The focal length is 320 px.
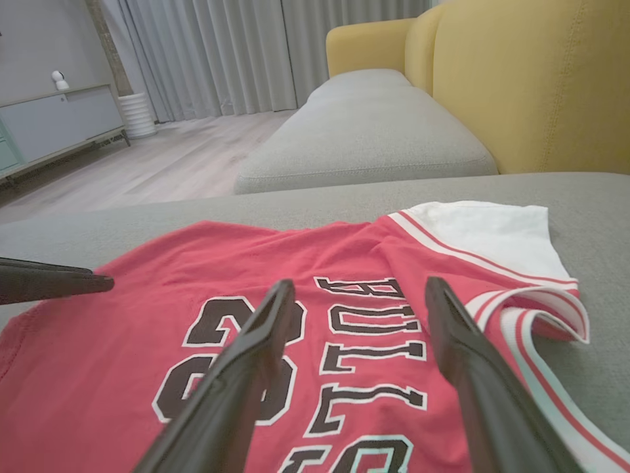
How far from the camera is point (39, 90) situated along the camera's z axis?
2620mm

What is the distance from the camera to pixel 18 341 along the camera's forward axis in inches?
9.93

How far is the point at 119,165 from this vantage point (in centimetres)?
251.8

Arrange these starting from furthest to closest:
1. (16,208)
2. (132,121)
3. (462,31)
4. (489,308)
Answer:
(132,121) > (16,208) > (462,31) > (489,308)

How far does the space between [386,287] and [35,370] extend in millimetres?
250

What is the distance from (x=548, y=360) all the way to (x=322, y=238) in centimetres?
19.0

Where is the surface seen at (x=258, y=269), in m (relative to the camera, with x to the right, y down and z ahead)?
(-0.046, 0.027, 0.271)

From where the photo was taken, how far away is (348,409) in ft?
0.520

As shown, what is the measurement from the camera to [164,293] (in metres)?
0.267

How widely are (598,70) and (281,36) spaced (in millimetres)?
3667

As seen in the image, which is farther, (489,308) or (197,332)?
(197,332)

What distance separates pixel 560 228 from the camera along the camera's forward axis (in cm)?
27.5

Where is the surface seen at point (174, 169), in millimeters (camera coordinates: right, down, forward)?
(-876, -414, 2185)

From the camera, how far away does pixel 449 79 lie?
116.2cm

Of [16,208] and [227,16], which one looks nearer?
[16,208]

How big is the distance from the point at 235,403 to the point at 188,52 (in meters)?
4.381

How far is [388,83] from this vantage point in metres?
1.689

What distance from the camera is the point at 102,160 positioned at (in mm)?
2765

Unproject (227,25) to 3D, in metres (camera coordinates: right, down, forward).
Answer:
(-0.884, -2.156, 3.569)

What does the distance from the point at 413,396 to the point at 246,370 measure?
0.116 meters

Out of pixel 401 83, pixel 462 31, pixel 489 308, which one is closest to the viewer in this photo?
pixel 489 308

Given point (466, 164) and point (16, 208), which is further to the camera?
point (16, 208)

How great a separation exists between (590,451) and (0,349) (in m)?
0.379
